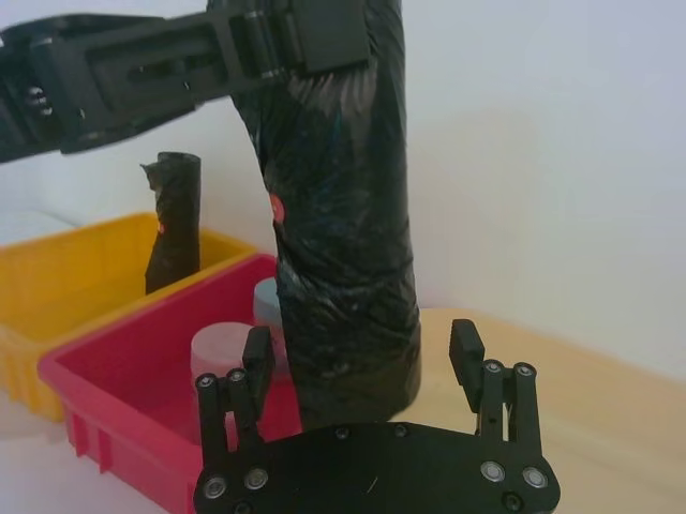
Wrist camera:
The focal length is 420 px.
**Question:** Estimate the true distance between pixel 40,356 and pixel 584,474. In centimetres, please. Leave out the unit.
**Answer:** 39

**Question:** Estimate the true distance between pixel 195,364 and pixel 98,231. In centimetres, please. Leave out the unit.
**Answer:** 27

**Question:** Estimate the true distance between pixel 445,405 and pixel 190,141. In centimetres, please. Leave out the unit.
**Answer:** 38

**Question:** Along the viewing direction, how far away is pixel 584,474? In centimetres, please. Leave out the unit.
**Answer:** 31

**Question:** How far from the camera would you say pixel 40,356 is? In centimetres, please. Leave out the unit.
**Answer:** 27

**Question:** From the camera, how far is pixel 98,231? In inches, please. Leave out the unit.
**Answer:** 18

